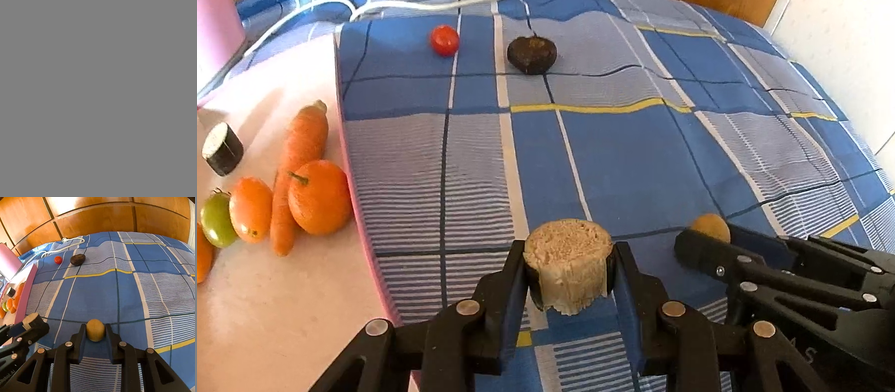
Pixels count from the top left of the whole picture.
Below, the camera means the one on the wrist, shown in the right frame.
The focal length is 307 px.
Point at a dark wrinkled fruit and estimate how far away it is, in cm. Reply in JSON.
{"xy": [532, 55], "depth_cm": 23.5}
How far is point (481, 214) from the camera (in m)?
0.16
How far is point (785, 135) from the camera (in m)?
0.27
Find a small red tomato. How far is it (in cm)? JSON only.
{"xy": [445, 38], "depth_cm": 23.4}
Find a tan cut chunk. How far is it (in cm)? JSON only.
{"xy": [566, 270], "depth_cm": 9.5}
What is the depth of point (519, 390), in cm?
10.3
